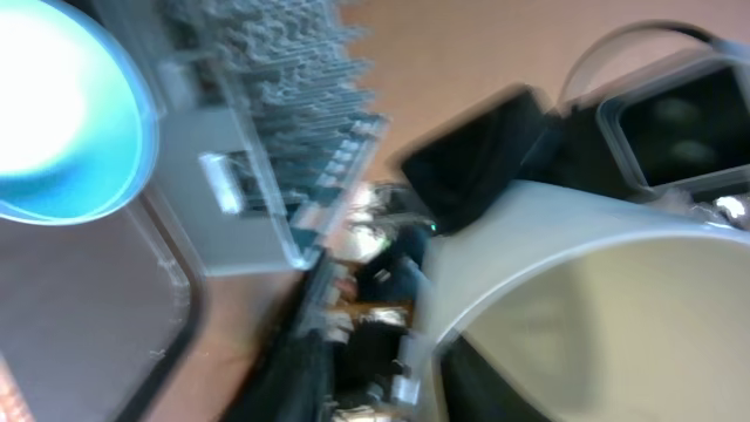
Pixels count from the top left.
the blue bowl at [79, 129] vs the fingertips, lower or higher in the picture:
higher
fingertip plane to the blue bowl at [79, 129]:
17.5 centimetres
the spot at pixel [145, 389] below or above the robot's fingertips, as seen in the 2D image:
below
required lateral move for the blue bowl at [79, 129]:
left
